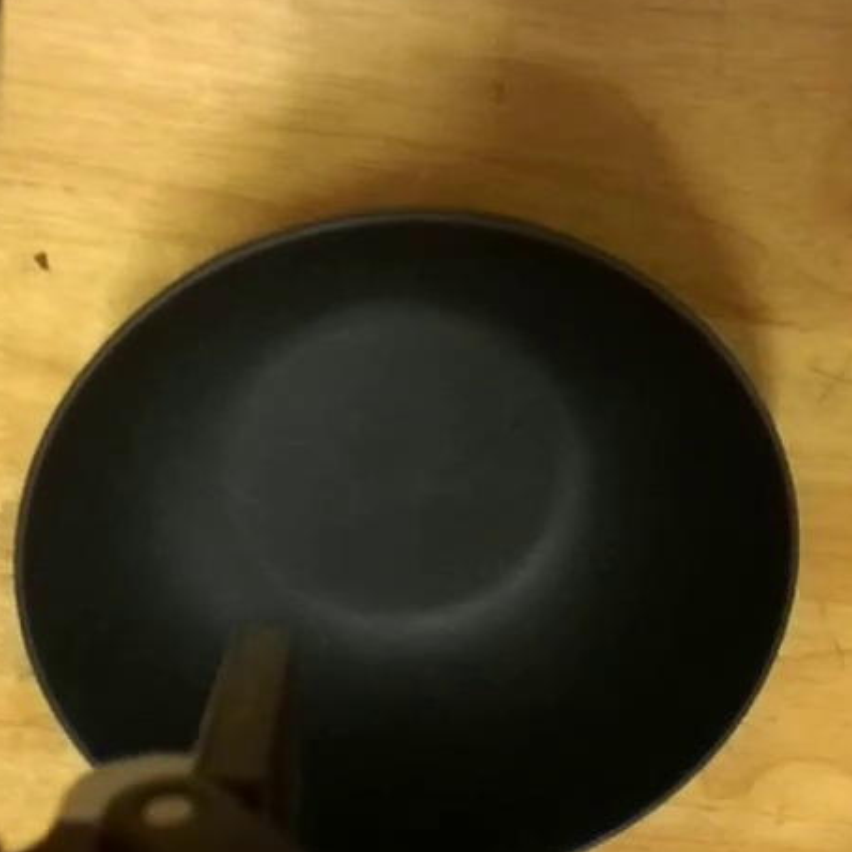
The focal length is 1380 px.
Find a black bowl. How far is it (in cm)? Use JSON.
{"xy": [413, 449], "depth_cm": 35.7}
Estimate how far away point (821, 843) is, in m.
0.422
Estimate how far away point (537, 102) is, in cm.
32.1
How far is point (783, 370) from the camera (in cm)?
35.2
